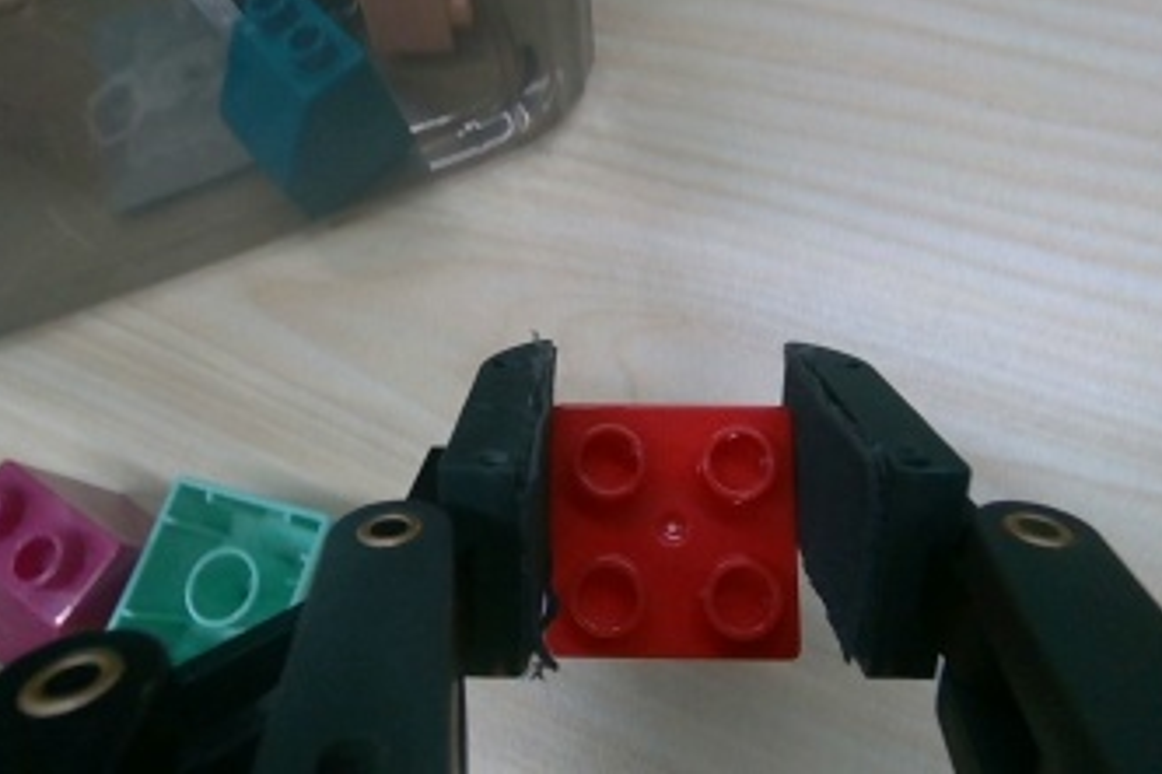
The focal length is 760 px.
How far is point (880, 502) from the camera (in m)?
0.071
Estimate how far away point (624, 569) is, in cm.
8.8
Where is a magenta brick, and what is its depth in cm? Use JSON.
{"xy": [29, 555], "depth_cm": 12.5}
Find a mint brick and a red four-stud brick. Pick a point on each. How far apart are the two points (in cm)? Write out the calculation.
Mint brick: pixel (222, 583), depth ≈ 13.3 cm
Red four-stud brick: pixel (670, 530), depth ≈ 9.1 cm
Offset across the image ≈ 7.7 cm
Depth offset = 13.3 - 9.1 = 4.2 cm
Total distance = sqrt(offset across the image^2 + depth offset^2) = sqrt(7.7^2 + 4.2^2) = 8.8 cm
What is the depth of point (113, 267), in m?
0.184
